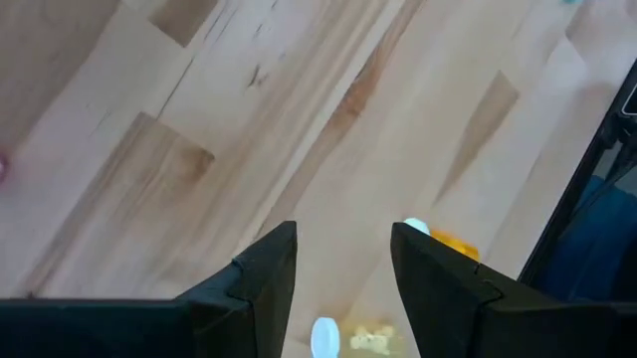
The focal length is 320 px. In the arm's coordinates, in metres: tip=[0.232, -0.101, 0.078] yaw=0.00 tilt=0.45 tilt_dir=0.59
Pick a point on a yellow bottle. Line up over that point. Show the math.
Yellow bottle: pixel (347, 337)
Where the gripper would land: (279, 197)
Gap right in the picture ~ 0.048 m
Gap up in the picture ~ -0.105 m
Picture right, in the arm's axes = (cos(yaw), sin(yaw)) = (cos(0.00), sin(0.00)) = (1.000, 0.000)
Picture up, in the arm's axes = (-sin(yaw), cos(yaw)) = (0.000, 1.000)
Move = gap right * picture right + gap up * picture up = 0.048 * (1.000, 0.000) + (-0.105) * (0.000, 1.000) = (0.048, -0.105) m
Goal = tip + move = (0.232, -0.101) + (0.048, -0.105) = (0.280, -0.206) m
Distance to move = sqrt(0.048**2 + (-0.105)**2) = 0.115 m
Lined up before the move (within 0.02 m)? 0.115 >= 0.02, so no
